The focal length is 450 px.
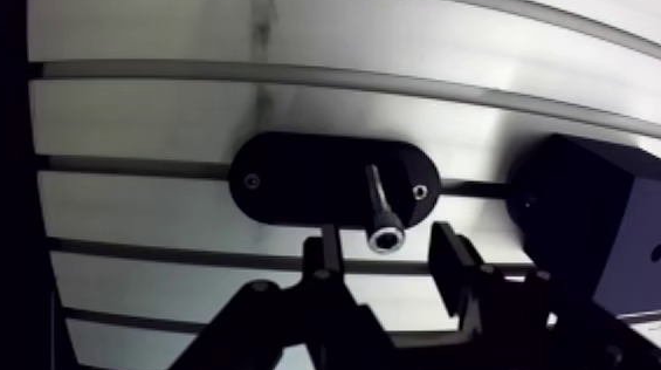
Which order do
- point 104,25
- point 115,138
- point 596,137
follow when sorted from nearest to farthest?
1. point 104,25
2. point 115,138
3. point 596,137

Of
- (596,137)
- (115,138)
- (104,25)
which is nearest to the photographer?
(104,25)

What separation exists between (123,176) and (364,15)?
14.4 cm

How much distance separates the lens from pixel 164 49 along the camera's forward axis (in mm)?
194

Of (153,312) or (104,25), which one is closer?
(104,25)

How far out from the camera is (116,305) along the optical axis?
0.241 m

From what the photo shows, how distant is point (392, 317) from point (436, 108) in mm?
126

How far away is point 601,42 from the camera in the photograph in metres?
0.211

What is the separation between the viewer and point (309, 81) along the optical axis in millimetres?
212

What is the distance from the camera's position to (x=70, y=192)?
21.3 centimetres

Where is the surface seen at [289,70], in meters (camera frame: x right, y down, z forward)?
(-0.019, -0.055, 0.210)

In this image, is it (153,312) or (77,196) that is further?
(153,312)

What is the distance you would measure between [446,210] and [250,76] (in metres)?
0.123

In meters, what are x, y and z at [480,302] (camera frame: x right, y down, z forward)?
(0.042, 0.032, 0.117)

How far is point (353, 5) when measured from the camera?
0.196m

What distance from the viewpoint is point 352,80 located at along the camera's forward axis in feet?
0.702

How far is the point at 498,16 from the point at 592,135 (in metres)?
0.093

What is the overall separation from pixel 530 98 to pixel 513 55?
30mm

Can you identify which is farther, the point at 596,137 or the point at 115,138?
the point at 596,137

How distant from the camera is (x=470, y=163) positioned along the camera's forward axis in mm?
231

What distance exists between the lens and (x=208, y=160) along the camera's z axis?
0.216m

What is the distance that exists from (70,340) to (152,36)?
0.201 meters

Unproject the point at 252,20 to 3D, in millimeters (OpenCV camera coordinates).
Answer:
(-35, -76, 194)
